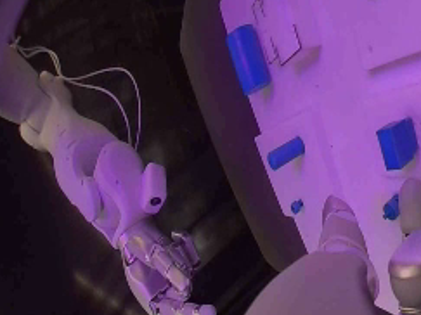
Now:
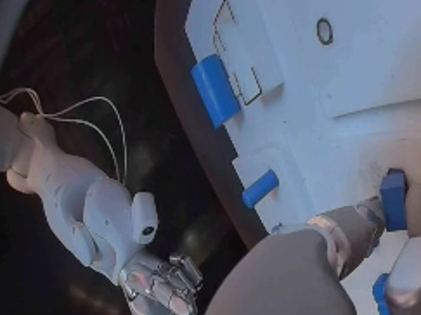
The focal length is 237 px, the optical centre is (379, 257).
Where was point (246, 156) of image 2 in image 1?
[273, 125]
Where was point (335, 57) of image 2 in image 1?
[380, 10]
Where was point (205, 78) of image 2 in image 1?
[239, 45]
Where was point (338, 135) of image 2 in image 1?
[374, 90]
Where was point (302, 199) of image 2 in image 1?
[327, 166]
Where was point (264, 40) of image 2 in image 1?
[306, 3]
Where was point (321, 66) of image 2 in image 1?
[364, 19]
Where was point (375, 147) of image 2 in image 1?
[412, 93]
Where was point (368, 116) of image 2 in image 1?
[406, 67]
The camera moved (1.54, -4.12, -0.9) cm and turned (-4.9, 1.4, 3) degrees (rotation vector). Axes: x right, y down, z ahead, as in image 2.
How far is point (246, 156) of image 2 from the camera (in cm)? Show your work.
Same point in image 1: (273, 125)
Lens distortion: too large to triangulate
Depth ~ 24.7 cm
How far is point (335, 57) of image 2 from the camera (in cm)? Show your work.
Same point in image 1: (380, 10)
Lens distortion: too large to triangulate
Depth ~ 11.2 cm
